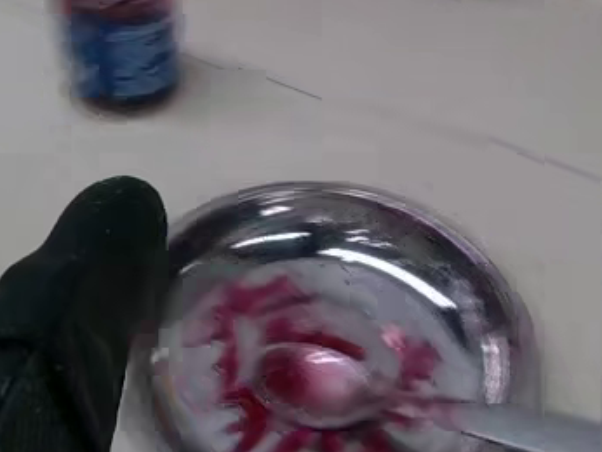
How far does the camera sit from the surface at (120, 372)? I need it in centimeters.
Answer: 8.6
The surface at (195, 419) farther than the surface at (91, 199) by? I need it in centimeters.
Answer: 12.4
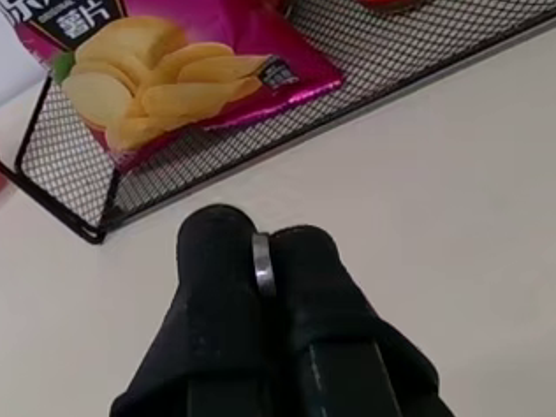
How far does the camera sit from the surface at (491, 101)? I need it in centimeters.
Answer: 27.3
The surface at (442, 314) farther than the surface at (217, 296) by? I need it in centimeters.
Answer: 15.1
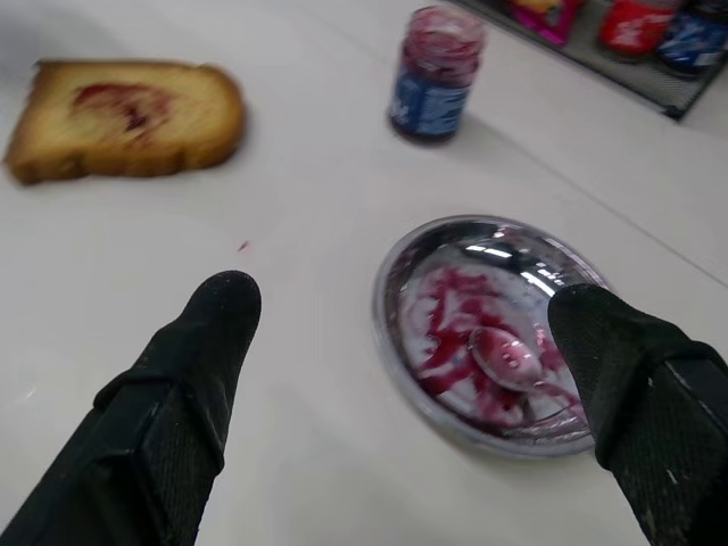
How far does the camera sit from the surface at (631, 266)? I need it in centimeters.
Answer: 27.4
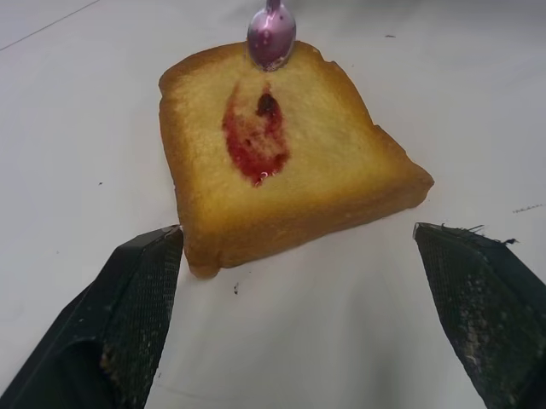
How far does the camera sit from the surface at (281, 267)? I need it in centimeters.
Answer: 14.6
